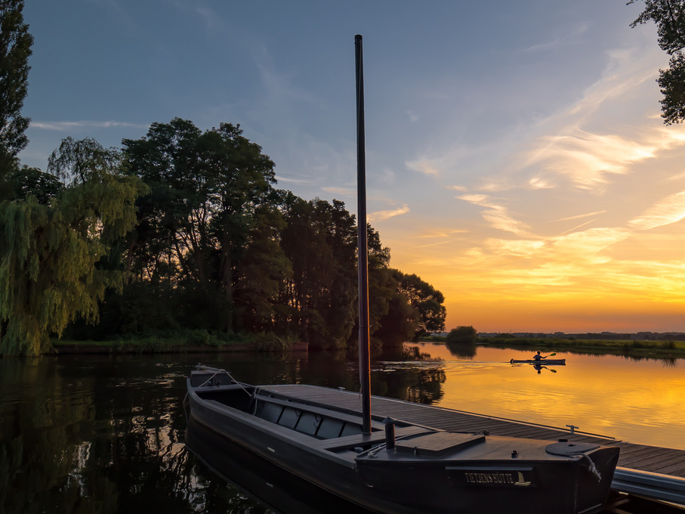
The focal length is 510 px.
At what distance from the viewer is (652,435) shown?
10.1 meters

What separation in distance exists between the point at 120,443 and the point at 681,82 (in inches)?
929

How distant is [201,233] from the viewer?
4366 cm

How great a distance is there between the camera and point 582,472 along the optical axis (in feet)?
14.8

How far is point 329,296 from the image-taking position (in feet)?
178

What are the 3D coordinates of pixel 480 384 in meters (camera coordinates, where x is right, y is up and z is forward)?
(5.65, -5.21, 20.72)

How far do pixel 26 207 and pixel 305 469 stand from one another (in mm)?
23149

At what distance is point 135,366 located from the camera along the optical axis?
2567 centimetres

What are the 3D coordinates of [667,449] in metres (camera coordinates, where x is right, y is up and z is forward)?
(4.36, -2.58, 6.72)

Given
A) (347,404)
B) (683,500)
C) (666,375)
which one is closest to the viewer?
(683,500)

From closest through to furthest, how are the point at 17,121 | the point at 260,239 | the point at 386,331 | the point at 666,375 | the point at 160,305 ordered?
1. the point at 666,375
2. the point at 17,121
3. the point at 160,305
4. the point at 260,239
5. the point at 386,331

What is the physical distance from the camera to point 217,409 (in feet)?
31.2

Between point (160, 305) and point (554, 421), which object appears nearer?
point (554, 421)

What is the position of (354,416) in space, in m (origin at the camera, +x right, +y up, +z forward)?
(0.20, -2.50, 8.05)

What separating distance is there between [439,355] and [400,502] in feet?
127

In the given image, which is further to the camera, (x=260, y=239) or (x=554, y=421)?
(x=260, y=239)

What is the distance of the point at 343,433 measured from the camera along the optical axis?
796 cm

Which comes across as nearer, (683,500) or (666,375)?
(683,500)

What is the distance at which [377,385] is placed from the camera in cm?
2015

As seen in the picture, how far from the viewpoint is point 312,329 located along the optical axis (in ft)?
169

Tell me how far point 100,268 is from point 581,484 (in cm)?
3018

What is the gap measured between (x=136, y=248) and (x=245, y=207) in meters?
9.21

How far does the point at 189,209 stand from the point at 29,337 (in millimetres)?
18299
